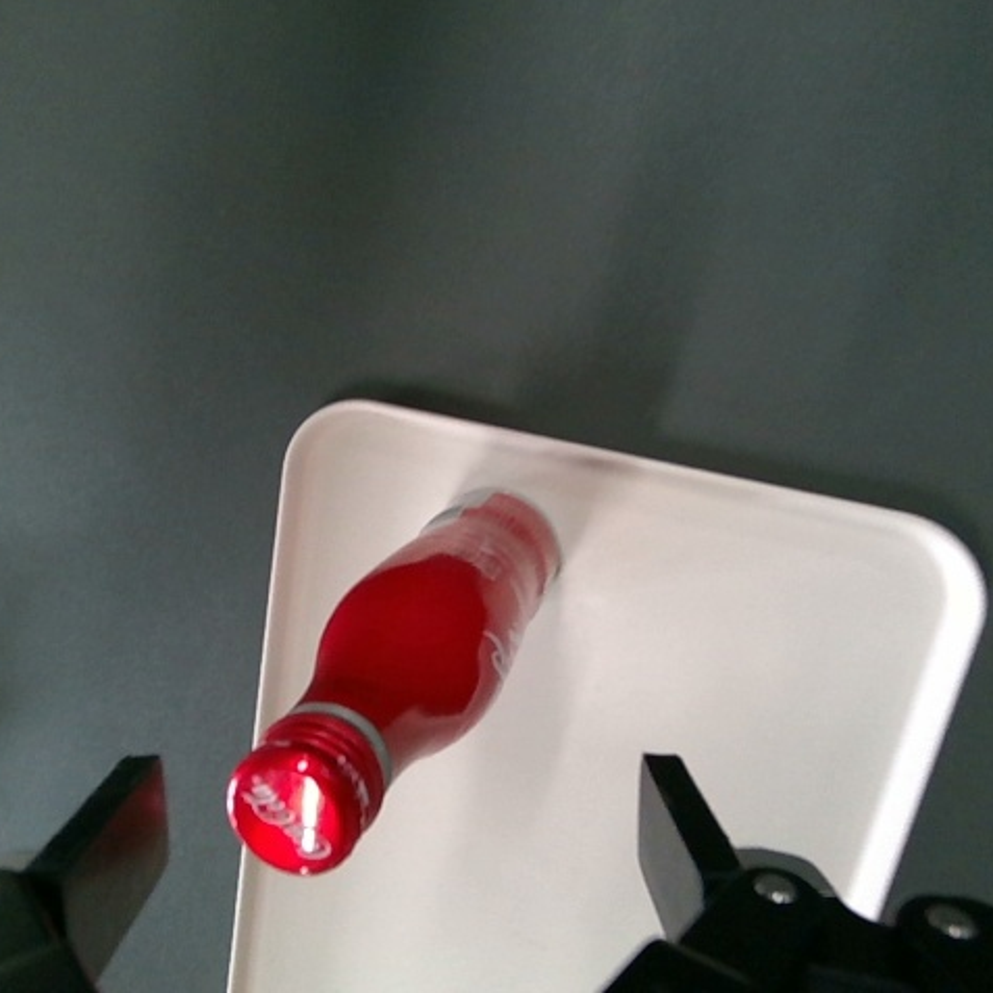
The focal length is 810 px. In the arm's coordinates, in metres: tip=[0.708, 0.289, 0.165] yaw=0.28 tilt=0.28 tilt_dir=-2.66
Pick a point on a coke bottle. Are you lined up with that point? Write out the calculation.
Coke bottle: at (431, 646)
Spot straight below the gripper: (469, 656)
Error right in the picture ≈ -0.008 m
Error up in the picture ≈ 0.004 m
Picture right, in the arm's axes = (cos(yaw), sin(yaw)) = (cos(0.28), sin(0.28)) = (0.961, 0.276)
Picture up, in the arm's axes = (-sin(yaw), cos(yaw)) = (-0.276, 0.961)
Move = error right × picture right + error up × picture up = -0.008 × (0.961, 0.276) + 0.004 × (-0.276, 0.961) = (-0.009, 0.002) m
Goal = tip + move = (0.708, 0.289) + (-0.009, 0.002) = (0.699, 0.291) m
Distance to move = √((-0.009)² + 0.002²) = 0.009 m
Lined up (within 0.02 m)? 0.009 < 0.02, so yes
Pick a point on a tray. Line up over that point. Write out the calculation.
Tray: at (725, 681)
Spot straight below the gripper: (469, 656)
Error right in the picture ≈ 0.073 m
Error up in the picture ≈ -0.052 m
Picture right, in the arm's axes = (cos(yaw), sin(yaw)) = (cos(0.28), sin(0.28)) = (0.961, 0.276)
Picture up, in the arm's axes = (-sin(yaw), cos(yaw)) = (-0.276, 0.961)
Move = error right × picture right + error up × picture up = 0.073 × (0.961, 0.276) + (-0.052) × (-0.276, 0.961) = (0.085, -0.030) m
Goal = tip + move = (0.708, 0.289) + (0.085, -0.030) = (0.793, 0.259) m
Distance to move = √(0.085² + (-0.030)²) = 0.090 m
Lined up to begin with (within 0.02 m)? 0.090 ≥ 0.02, so no
